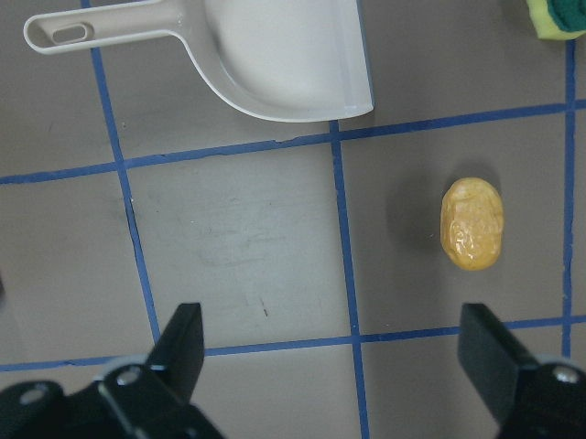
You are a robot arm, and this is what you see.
Operator: Please report the distance between the lens and the spot at pixel (476, 258).
Robot: 41.3 cm.
Operator: How far back from the lens is the spot at pixel (104, 255)?
Robot: 48.0 cm.
Operator: Find the real distance, not the image one, between the spot at pixel (476, 258) and the spot at pixel (416, 401).
Robot: 19.2 cm.
Operator: Could you estimate how far the spot at pixel (45, 61) is from the camera?
Robot: 45.5 cm.
Operator: How far back from the lens is the spot at pixel (143, 85)?
Robot: 45.5 cm.
Operator: What distance is the spot at pixel (242, 225) from the camera at?
Robot: 47.0 cm.
Operator: How far off is the spot at pixel (416, 401) from whoever took this picture?
Robot: 48.8 cm.
Operator: Quick one: depth of the spot at pixel (204, 228)?
Robot: 47.3 cm.
